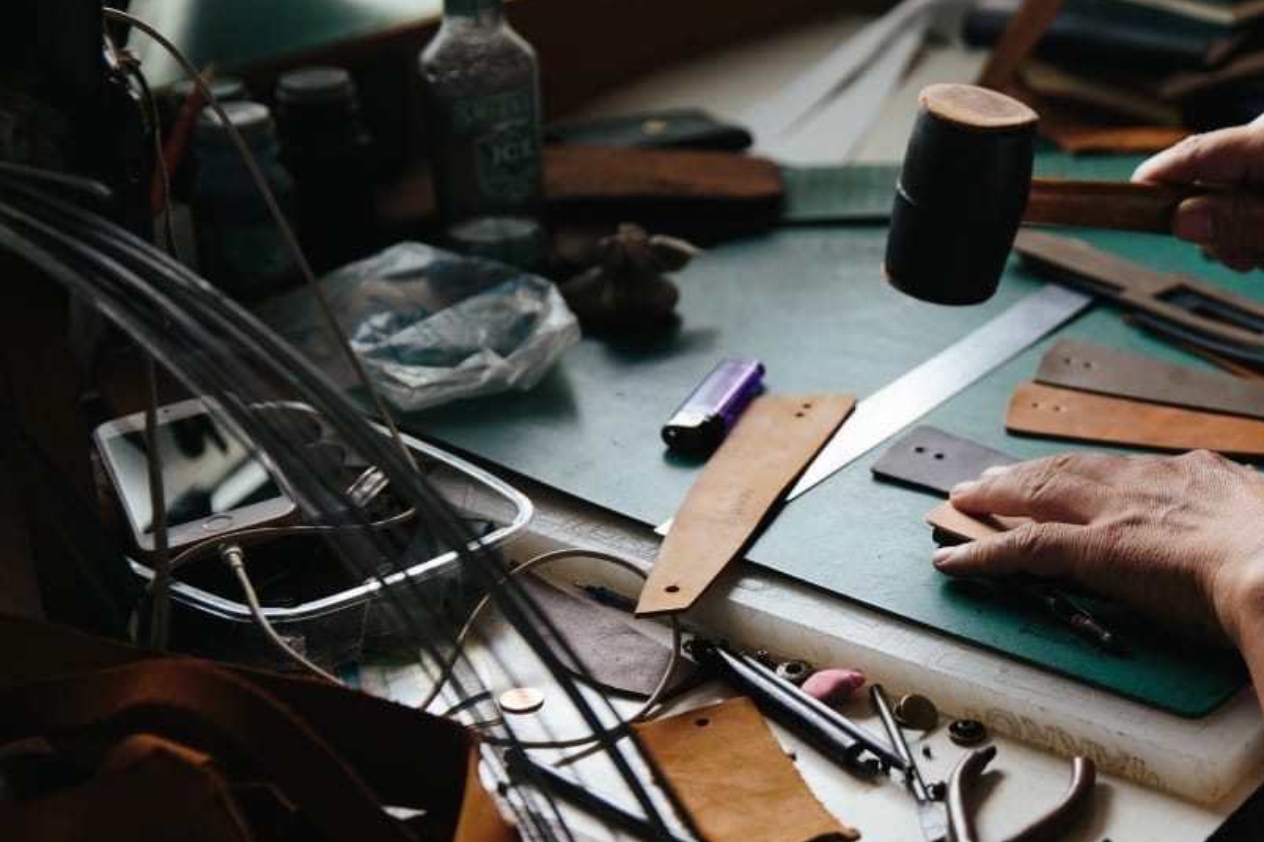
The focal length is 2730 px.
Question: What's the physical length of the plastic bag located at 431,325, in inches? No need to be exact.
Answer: 6 inches

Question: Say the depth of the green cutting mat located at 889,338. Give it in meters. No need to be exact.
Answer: 1.36 meters

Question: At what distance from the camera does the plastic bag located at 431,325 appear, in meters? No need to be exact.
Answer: 1.30 meters

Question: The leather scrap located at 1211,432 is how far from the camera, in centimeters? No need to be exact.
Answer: 125 centimeters

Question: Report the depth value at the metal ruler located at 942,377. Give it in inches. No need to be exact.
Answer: 52 inches

